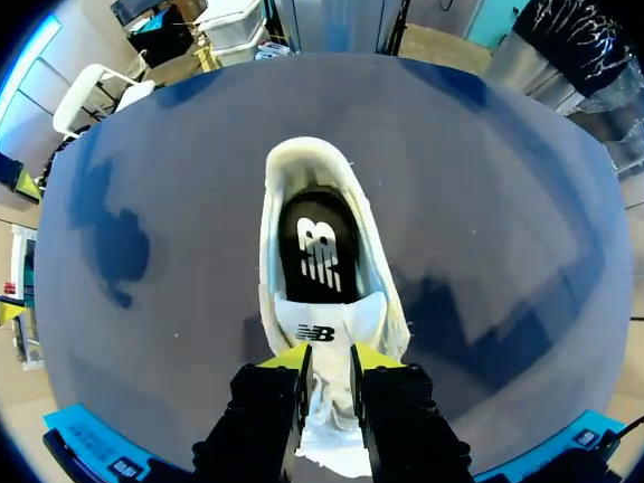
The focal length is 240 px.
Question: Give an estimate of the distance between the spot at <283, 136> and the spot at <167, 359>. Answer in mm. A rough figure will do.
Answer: 300 mm

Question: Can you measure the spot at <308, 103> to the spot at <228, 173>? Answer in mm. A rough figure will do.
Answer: 129 mm

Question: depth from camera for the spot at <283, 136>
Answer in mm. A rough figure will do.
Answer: 251 mm

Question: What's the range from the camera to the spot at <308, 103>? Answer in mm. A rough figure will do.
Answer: 258 mm

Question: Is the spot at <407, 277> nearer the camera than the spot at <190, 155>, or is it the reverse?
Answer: The spot at <407, 277>

